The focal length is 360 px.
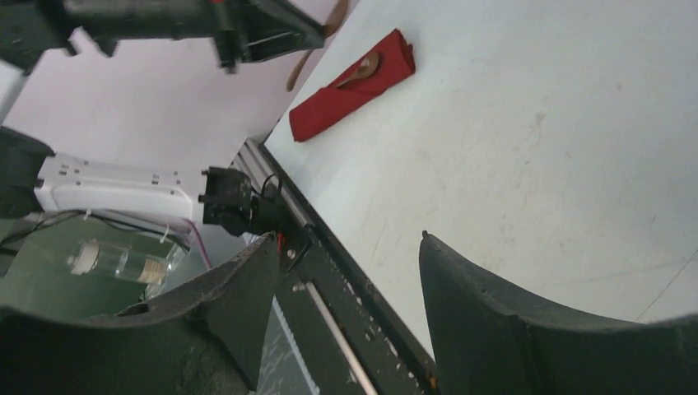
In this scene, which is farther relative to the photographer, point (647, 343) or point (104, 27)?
point (104, 27)

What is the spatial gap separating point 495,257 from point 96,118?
755 millimetres

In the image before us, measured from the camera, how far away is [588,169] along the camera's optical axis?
0.33 m

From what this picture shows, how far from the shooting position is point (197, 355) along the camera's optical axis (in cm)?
6.9

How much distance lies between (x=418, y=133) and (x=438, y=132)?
3.2 cm

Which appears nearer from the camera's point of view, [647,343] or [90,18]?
[647,343]

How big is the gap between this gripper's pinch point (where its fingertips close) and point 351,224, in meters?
0.36

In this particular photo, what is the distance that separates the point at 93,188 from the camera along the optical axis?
0.46 m

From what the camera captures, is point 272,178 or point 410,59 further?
point 272,178

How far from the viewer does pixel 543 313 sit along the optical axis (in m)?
0.07

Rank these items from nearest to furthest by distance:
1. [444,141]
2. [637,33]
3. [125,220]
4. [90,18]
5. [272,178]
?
1. [90,18]
2. [637,33]
3. [444,141]
4. [272,178]
5. [125,220]

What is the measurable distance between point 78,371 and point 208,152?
84.9 centimetres

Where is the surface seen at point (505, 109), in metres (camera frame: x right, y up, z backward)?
(0.178, 0.102, -0.408)

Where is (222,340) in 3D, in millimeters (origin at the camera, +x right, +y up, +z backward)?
(-31, -34, -83)

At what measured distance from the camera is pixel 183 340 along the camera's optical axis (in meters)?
0.06

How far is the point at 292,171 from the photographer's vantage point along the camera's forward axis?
66.8 centimetres

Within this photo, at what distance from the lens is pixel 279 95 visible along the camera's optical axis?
0.84m

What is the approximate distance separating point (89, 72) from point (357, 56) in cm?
49.3

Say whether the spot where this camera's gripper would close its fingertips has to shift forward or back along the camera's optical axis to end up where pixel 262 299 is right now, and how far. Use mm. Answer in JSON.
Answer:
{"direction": "back", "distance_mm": 29}

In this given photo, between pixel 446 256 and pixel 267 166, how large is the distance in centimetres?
66.0

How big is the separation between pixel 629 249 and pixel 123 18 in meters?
0.45

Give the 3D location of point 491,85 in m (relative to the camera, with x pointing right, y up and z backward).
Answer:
(0.171, 0.138, -0.433)

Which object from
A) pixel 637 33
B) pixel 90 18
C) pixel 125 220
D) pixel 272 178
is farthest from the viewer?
pixel 125 220

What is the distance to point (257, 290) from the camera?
4.47 inches

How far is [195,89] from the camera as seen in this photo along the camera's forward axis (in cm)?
74.3

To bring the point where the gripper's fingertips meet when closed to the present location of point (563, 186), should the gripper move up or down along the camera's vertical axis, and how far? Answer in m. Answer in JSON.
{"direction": "up", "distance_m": 0.028}

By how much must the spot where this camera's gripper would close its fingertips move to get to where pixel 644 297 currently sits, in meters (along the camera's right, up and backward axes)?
(0.226, -0.060, -0.120)
